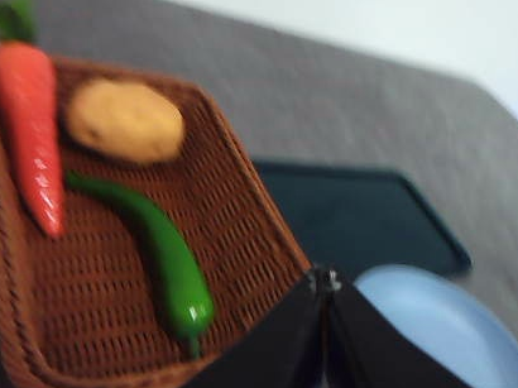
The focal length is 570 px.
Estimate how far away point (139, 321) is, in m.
0.368
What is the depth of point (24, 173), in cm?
37.7
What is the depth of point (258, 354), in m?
0.090
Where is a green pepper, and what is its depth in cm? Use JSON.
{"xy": [186, 305], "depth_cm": 35.5}
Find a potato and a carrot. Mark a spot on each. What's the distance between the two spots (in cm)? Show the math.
Potato: pixel (121, 119), depth ≈ 44.0 cm
Carrot: pixel (20, 71), depth ≈ 40.1 cm
Difference in the image plane ≈ 6.4 cm
Depth difference = 44.0 - 40.1 = 3.9 cm
Straight-line distance = √(difference in the image plane² + depth difference²) = √(6.4² + 3.9²) = 7.5 cm
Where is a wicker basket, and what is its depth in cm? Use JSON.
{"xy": [80, 333], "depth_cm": 34.1}
